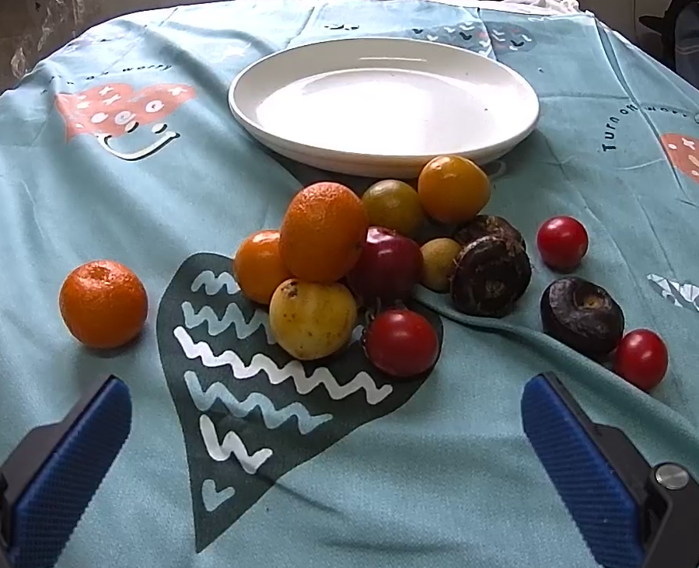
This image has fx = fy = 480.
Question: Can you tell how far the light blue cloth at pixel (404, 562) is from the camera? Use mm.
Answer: The light blue cloth at pixel (404, 562) sits about 150 millimeters away.

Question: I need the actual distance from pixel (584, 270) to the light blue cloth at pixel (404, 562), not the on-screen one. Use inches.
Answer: About 7.6 inches.

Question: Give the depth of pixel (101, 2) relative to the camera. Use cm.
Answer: Roughly 100.3 centimeters.

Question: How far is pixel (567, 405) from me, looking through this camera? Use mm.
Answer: That's 96 millimeters.

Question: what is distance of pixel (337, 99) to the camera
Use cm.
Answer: Close to 40.3 centimeters.

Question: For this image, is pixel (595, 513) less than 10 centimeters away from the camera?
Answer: yep

